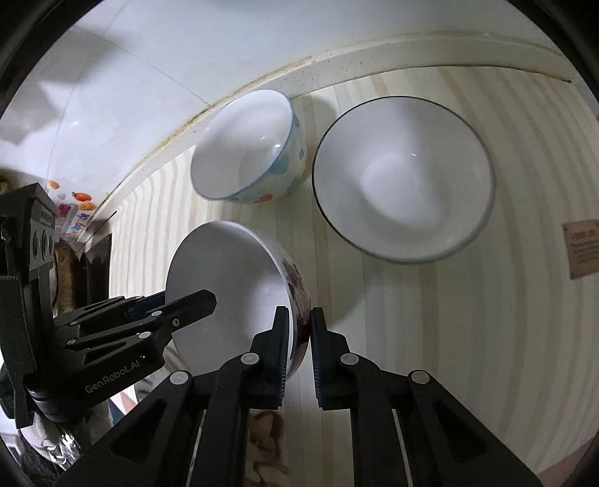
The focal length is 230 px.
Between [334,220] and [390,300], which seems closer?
[334,220]

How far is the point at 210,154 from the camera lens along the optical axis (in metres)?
0.203

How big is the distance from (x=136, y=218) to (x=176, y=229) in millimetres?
168

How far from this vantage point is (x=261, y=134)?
0.754 feet

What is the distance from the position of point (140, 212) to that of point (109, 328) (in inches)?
12.68

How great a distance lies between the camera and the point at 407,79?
0.562 ft

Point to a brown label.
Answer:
(584, 247)

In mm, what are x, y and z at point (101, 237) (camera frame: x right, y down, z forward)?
(-586, -50, 496)

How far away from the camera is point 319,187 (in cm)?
13.8

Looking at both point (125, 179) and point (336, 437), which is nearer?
point (336, 437)

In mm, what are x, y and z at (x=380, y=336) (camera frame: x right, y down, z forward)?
(63, 64, 163)

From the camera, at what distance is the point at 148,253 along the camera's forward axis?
1.049 ft

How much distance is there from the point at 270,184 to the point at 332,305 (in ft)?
0.354

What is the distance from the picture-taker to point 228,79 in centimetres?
19.8

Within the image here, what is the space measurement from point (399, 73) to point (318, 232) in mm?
201

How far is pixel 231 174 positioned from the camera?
23.5cm

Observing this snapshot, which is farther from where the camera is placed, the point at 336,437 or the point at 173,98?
the point at 173,98

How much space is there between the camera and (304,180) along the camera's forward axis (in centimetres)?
20.9
